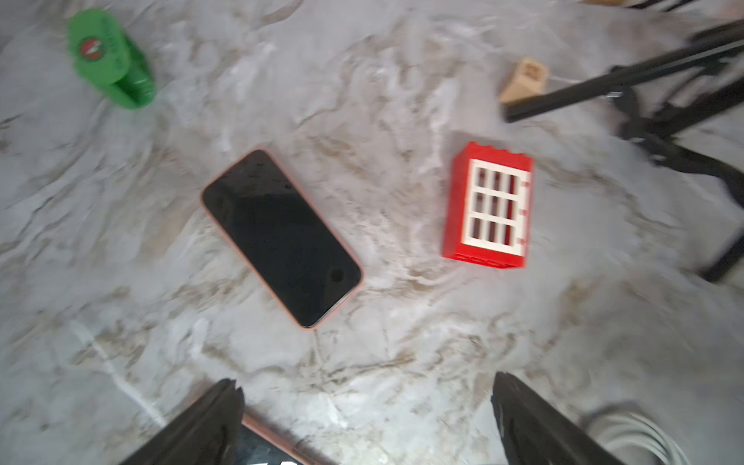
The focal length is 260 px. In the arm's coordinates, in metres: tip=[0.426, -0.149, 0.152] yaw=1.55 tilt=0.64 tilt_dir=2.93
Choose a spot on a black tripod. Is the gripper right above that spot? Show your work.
Black tripod: pixel (662, 128)
Spot straight below the gripper: (346, 329)
Offset right in the image ≈ 0.317 m
Offset up in the image ≈ 0.182 m
Image right, in the arm's axes = (cos(yaw), sin(yaw)) = (cos(1.55), sin(1.55)) = (0.021, 1.000)
Image up, in the arm's axes = (-sin(yaw), cos(yaw)) = (-1.000, 0.021)
Move = offset right × image right + offset up × image up = 0.317 × (0.021, 1.000) + 0.182 × (-1.000, 0.021) = (-0.175, 0.321) m
New position = tip + move = (0.426, -0.149) + (-0.175, 0.321) = (0.251, 0.172) m
Distance to move = √((-0.175)² + 0.321²) = 0.366 m
Lined up (within 0.02 m)? 0.366 ≥ 0.02, so no
